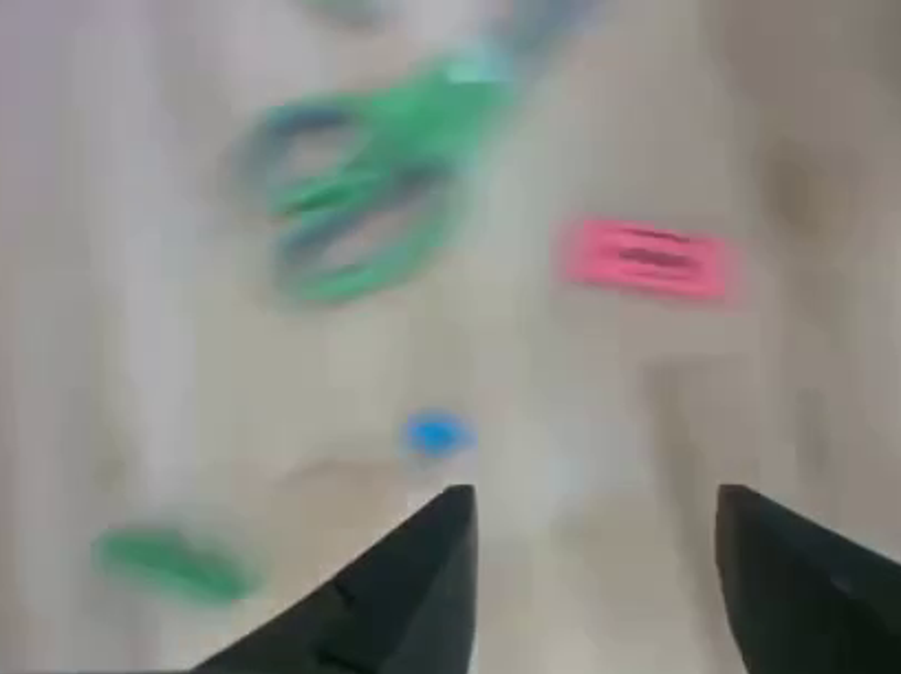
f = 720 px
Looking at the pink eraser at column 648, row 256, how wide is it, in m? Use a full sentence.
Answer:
From the image, the width of the pink eraser at column 648, row 256 is estimated at 0.022 m.
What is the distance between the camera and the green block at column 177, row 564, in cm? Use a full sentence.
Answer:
The distance from the camera to the green block at column 177, row 564 is 24.1 cm.
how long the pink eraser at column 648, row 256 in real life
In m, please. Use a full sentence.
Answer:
The actual length of the pink eraser at column 648, row 256 is close to 0.054 m.
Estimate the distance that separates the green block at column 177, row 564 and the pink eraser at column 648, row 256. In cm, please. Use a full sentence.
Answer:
The distance separating the green block at column 177, row 564 and the pink eraser at column 648, row 256 is roughly 18.8 cm.
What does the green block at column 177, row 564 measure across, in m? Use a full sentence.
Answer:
The true width of the green block at column 177, row 564 is 0.019 m.
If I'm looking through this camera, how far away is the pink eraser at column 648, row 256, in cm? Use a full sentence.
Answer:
The estimated depth of the pink eraser at column 648, row 256 from the camera is 23.5 cm.
